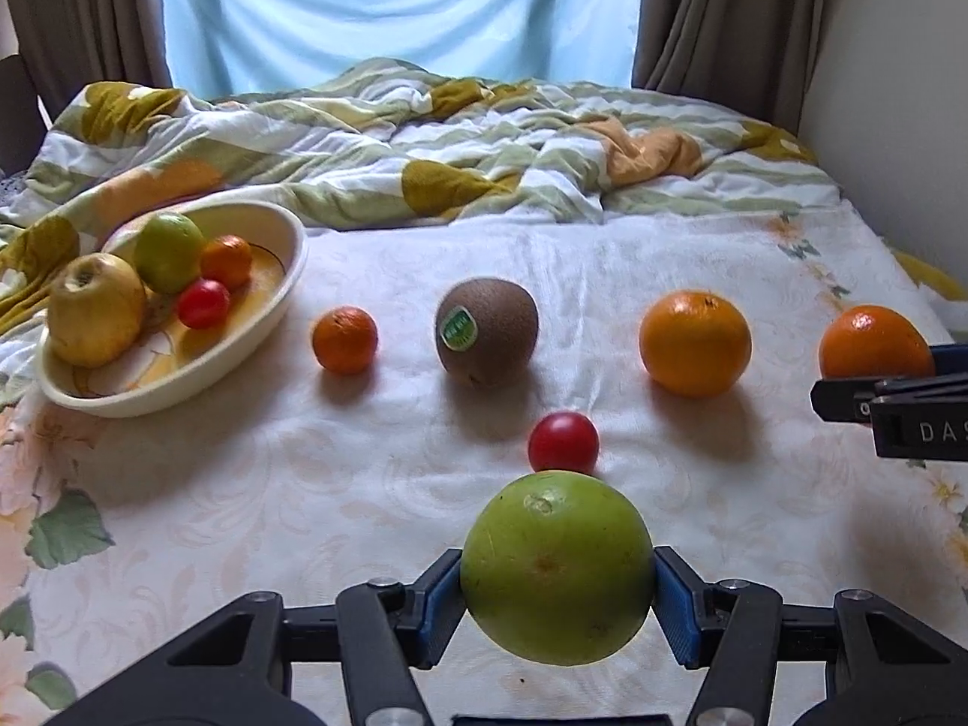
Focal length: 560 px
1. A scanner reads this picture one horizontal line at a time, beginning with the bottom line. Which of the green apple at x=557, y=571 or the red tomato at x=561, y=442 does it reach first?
the green apple
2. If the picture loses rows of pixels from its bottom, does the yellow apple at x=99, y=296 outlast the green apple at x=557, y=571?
yes
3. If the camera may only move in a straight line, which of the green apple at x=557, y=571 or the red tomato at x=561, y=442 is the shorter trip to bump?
the green apple
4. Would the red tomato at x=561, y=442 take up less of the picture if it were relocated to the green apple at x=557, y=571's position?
no
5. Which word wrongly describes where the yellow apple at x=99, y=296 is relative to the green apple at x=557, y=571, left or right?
right
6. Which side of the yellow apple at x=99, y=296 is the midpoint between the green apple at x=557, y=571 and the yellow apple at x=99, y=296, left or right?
right
